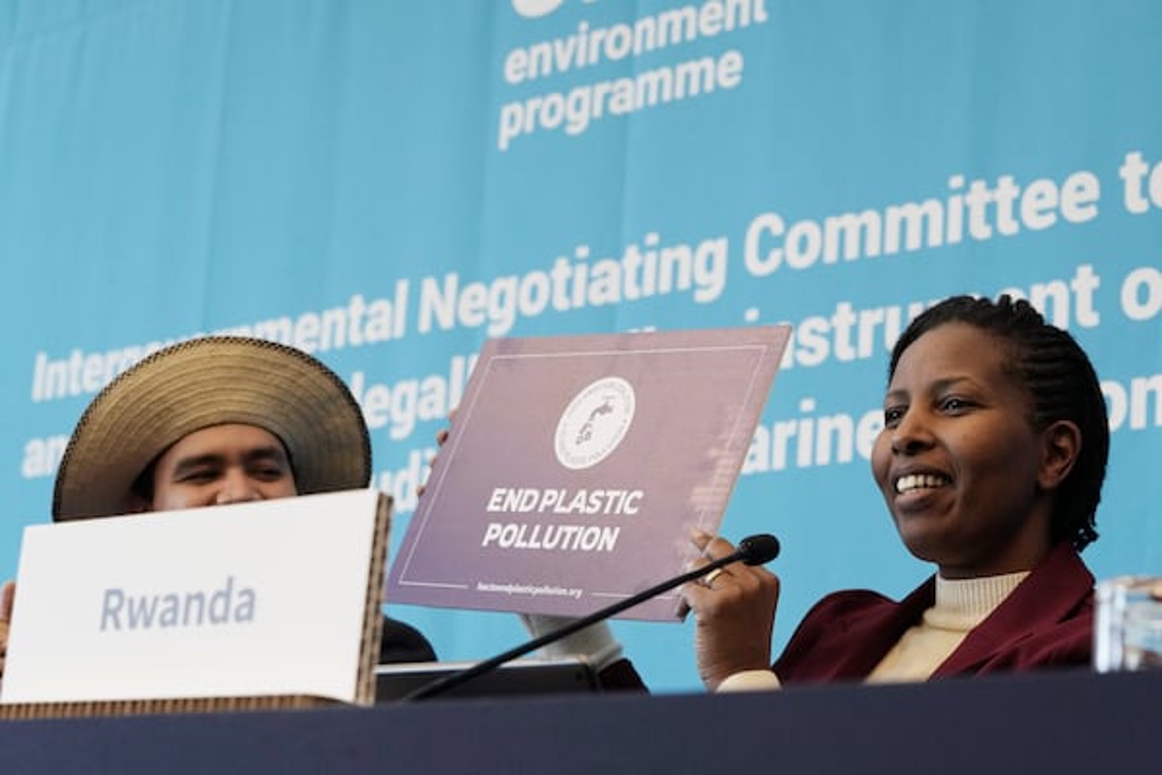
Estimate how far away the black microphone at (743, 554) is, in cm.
342.0
